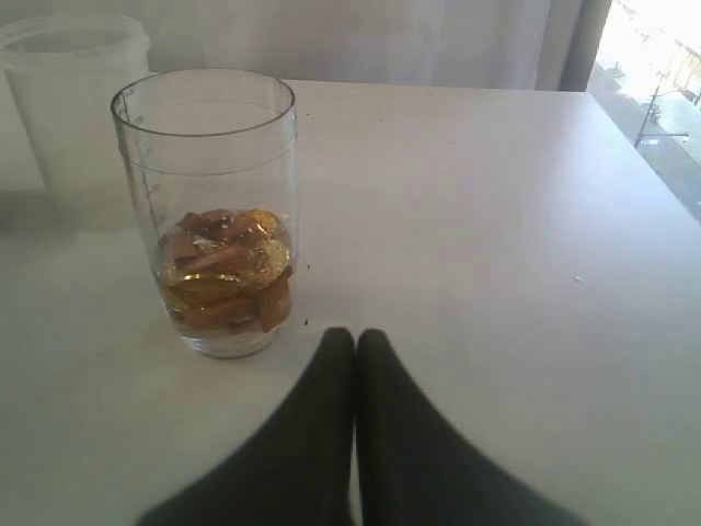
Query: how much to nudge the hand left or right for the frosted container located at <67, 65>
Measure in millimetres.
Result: Left 182 mm.
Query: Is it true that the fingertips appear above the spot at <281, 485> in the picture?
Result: Yes.
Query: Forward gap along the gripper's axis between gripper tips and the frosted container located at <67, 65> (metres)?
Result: Approximately 0.275 m.
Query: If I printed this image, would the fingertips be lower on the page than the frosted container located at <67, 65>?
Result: Yes.
